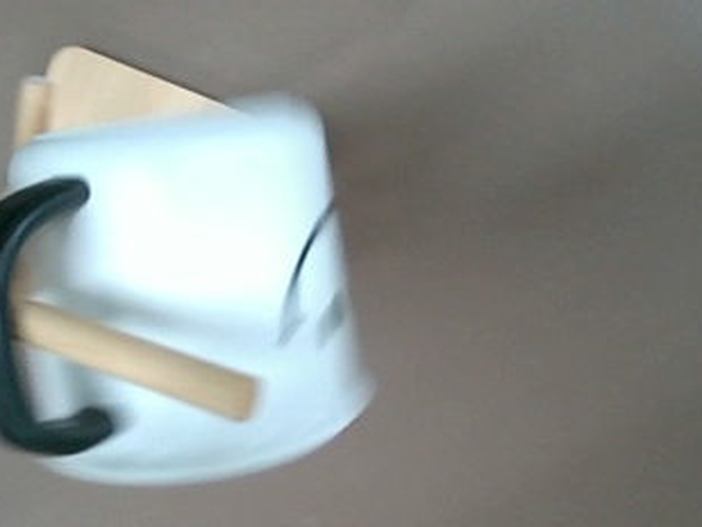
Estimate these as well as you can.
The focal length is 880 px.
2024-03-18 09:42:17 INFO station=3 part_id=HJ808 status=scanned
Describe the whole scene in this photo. A blurry white object with a curved black handle fills the left side of the view. Light wooden pieces are next to it, including a rod and a flat piece with a rounded corner. The rest of the view is a plain brownish-grey surface.
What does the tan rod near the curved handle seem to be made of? The tan rod seems to be made of wood.
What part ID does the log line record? Part ID HJ808
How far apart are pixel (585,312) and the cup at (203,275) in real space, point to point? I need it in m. That's roughly 0.342 meters.
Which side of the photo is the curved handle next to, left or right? Left
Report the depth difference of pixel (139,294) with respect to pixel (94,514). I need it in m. Estimated -0.299 meters.
